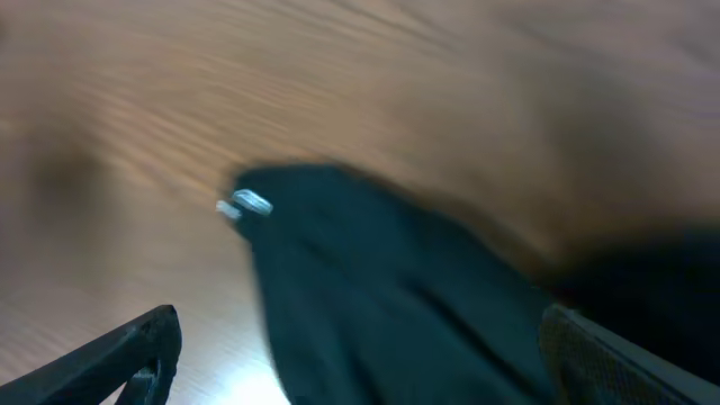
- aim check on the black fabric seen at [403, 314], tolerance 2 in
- nope
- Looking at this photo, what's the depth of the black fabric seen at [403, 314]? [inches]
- The black fabric seen at [403, 314] sits about 10.4 in away.
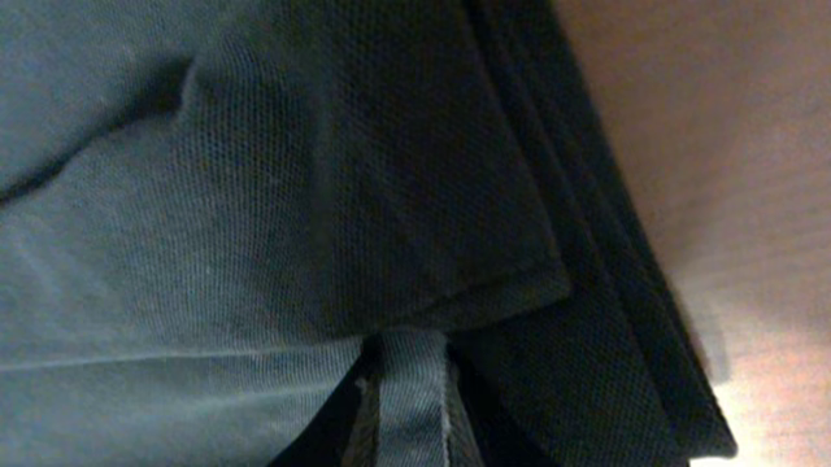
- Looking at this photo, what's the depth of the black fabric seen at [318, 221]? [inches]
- The black fabric seen at [318, 221] sits about 3.3 in away.
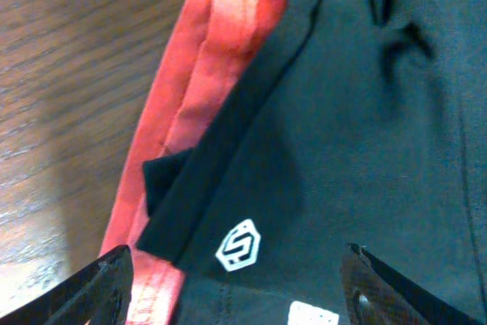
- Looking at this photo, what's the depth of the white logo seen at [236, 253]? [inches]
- The white logo seen at [236, 253] sits about 4.4 in away.
